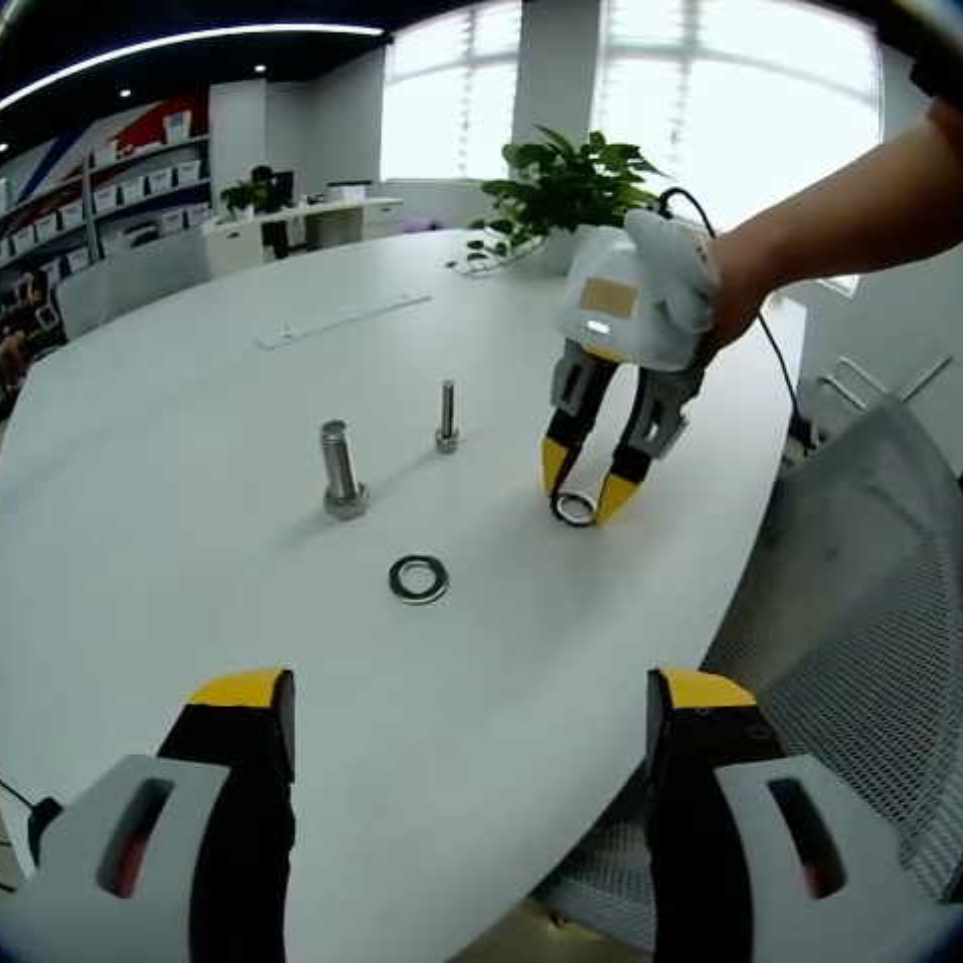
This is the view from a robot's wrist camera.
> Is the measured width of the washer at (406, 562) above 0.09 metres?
no
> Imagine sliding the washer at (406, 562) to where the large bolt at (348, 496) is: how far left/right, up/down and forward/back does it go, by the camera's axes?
0.042 metres left, 0.040 metres up, 0.021 metres forward
